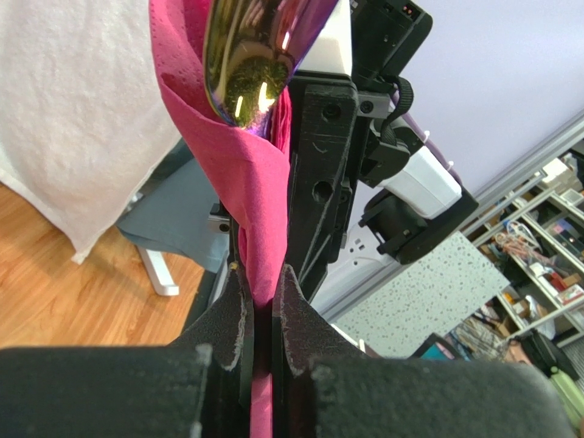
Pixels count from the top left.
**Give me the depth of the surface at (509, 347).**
Approx. 405 cm.

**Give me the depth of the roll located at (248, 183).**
Approx. 10 cm.

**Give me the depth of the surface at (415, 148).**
Approx. 33 cm.

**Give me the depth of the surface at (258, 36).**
Approx. 9 cm.

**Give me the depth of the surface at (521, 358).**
Approx. 392 cm.

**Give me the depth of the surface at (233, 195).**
Approx. 10 cm.

